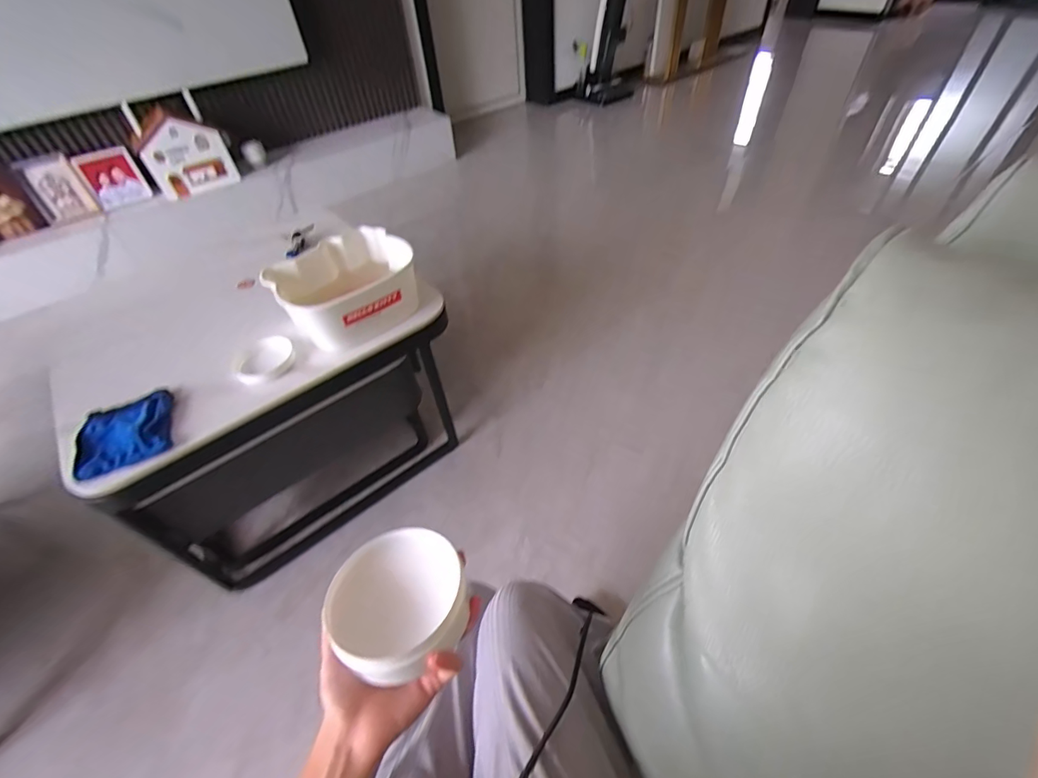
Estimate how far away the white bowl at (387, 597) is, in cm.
34.9
